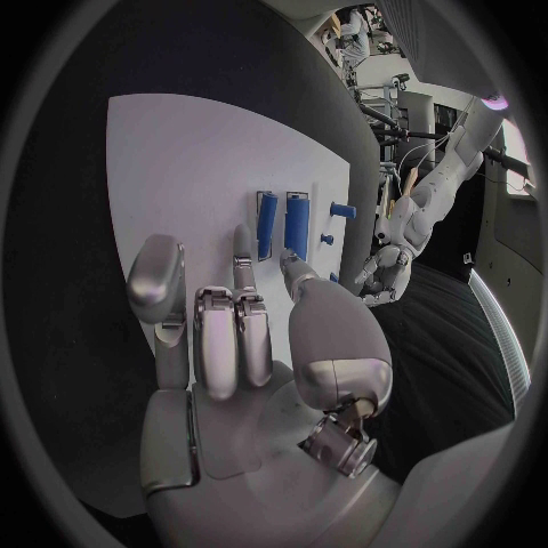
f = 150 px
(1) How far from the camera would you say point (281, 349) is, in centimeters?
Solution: I'd say 25.3 centimeters.
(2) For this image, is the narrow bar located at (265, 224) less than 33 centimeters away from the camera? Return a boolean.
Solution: True
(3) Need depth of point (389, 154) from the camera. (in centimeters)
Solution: That's 93.3 centimeters.
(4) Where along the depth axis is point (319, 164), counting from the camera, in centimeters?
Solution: Its depth is about 20.7 centimeters.
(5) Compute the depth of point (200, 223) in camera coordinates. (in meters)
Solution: 0.116 meters from the camera.
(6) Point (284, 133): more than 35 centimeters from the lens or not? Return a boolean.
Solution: False
